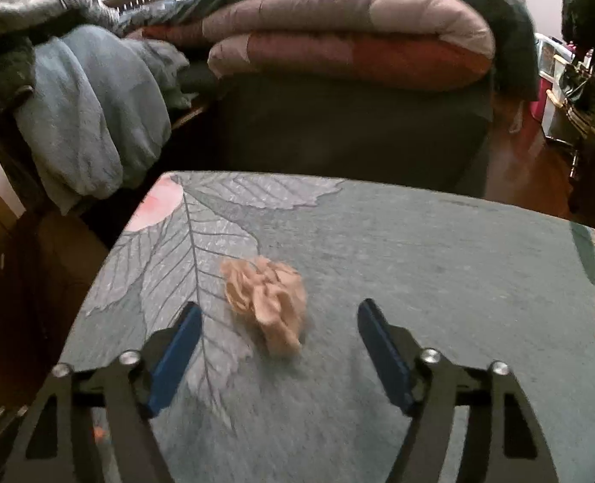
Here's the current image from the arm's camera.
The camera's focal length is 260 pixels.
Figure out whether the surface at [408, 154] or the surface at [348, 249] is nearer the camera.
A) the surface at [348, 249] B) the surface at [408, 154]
A
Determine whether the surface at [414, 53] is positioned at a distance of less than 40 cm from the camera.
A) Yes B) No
A
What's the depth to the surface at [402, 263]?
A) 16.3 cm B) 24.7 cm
A
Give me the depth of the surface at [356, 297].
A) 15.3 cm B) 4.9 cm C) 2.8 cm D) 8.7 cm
A
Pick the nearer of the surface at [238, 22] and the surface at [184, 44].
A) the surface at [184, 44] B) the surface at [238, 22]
B
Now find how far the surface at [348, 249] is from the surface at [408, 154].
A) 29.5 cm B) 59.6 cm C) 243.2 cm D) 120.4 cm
A
